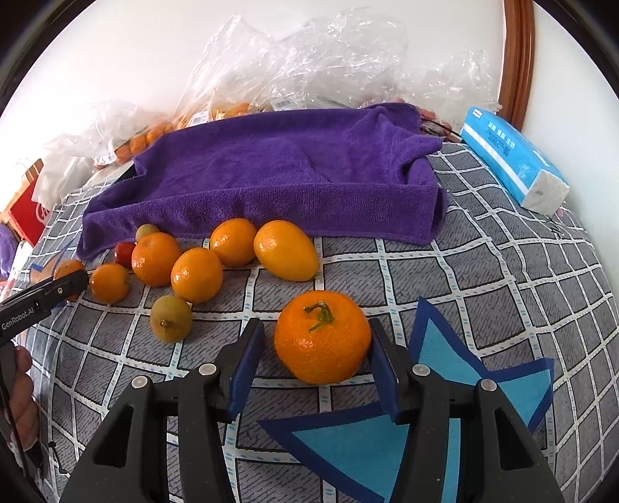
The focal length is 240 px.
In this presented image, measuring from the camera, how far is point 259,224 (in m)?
0.159

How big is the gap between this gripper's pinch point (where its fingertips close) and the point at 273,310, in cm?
2.6

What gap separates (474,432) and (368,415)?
5.1 cm

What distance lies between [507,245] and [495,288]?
5.4 cm

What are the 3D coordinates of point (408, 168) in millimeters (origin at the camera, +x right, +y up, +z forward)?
(79, 79, 178)

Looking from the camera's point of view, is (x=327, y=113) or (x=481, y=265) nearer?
(x=481, y=265)

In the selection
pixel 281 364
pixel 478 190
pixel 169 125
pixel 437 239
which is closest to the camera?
pixel 281 364

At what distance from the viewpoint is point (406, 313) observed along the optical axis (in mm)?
125

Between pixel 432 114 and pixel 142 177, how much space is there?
1.385 feet

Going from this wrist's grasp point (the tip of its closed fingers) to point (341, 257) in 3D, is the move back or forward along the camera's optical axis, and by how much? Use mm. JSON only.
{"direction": "forward", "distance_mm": 24}

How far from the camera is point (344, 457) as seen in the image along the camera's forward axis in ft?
0.246

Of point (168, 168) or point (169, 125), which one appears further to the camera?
point (169, 125)

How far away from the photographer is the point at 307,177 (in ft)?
0.679

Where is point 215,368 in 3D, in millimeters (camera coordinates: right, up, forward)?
(-35, -37, 73)

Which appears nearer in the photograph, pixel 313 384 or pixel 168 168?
pixel 313 384

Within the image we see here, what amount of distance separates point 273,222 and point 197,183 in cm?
14.7

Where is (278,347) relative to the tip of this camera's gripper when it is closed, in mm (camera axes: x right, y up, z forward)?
(-16, 1, -33)

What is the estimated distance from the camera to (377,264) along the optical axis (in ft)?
0.487

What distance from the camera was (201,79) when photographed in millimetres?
296

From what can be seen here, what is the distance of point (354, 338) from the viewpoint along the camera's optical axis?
9.3 centimetres

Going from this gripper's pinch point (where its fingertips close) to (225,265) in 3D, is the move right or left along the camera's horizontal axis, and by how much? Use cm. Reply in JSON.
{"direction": "left", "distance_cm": 5.8}

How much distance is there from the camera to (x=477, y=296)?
122mm

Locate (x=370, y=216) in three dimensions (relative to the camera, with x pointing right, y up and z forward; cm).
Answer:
(3.7, 3.1, 15.1)

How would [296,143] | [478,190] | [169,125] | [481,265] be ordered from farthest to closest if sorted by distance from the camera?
[169,125]
[296,143]
[478,190]
[481,265]

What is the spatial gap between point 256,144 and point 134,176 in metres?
0.167

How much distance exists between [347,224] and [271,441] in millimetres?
134

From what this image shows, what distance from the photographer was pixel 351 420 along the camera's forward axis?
0.088 meters
